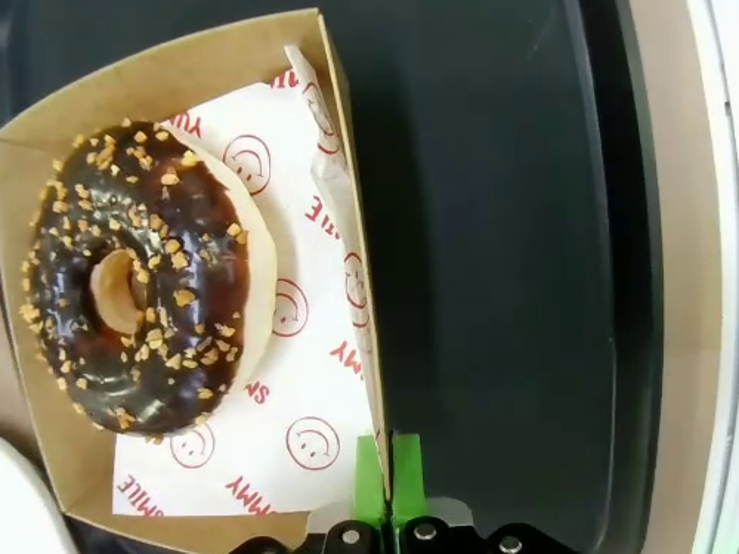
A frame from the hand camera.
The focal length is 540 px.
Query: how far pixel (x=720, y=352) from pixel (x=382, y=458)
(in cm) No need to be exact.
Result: 13
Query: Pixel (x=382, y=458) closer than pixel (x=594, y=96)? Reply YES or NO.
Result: YES
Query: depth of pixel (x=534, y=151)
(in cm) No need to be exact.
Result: 16
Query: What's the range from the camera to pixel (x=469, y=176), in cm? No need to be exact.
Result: 17
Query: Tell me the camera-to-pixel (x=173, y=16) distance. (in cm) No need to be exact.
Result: 18
